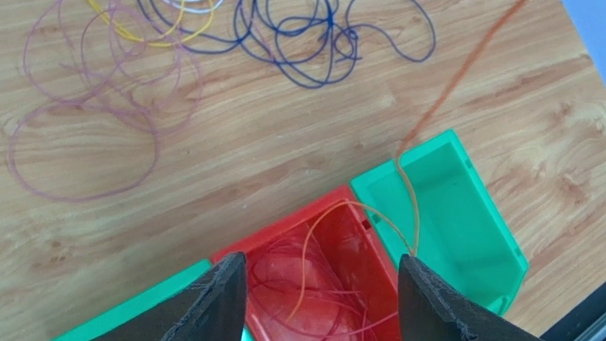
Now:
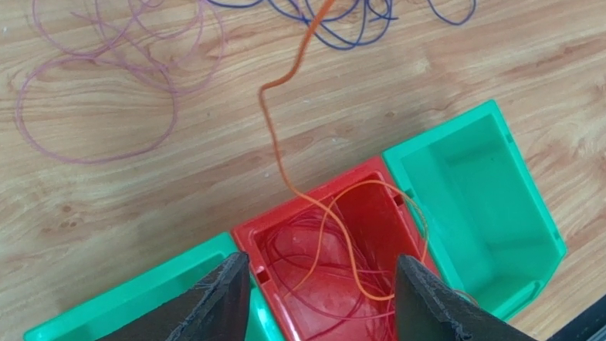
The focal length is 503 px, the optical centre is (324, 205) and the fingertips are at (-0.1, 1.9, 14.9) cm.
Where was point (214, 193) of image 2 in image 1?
[196, 225]
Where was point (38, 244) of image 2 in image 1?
[29, 278]
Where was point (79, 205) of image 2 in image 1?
[67, 240]
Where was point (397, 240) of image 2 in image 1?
[369, 263]
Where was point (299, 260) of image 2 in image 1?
[277, 285]
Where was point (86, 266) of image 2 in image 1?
[75, 297]
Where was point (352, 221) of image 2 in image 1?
[326, 246]
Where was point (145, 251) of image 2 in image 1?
[130, 281]
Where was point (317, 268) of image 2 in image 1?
[295, 292]
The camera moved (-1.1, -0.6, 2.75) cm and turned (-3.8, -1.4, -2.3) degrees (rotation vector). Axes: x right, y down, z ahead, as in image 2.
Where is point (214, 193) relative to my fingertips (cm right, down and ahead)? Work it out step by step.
In image 1: (196, 225)
Lens distortion: small
Corrected for the turn = (196, 225) rotated by (3.8, 1.4, 2.3) degrees = (209, 187)
Parallax in y = 187 - 193 = -6 px, too small to triangulate
Depth by eye: about 38.2 cm
Right of the camera = (x - centre x) * depth / focal length = (214 - 324) * 38.2 / 503 = -8.4 cm
Down from the camera = (y - centre y) * depth / focal length = (193 - 205) * 38.2 / 503 = -0.9 cm
From the fingertips = (right, down, depth) - fingertips = (-8.4, -0.9, 38.2) - (-0.1, 1.9, 14.9) = (-8.3, -2.8, 23.3) cm
Between the fingers? no
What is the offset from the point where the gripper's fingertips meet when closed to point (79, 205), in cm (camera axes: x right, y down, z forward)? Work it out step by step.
In image 1: (67, 240)
Lens distortion: small
Corrected for the turn = (67, 240) rotated by (3.8, 1.4, 2.3) degrees = (82, 196)
Parallax in y = 196 - 205 = -9 px, too small to triangulate
Depth by eye: about 34.3 cm
Right of the camera: about -16.9 cm
Down from the camera: about 0.0 cm
From the fingertips = (right, down, depth) - fingertips = (-16.9, 0.0, 34.3) - (-0.1, 1.9, 14.9) = (-16.8, -1.9, 19.4) cm
Between the fingers? no
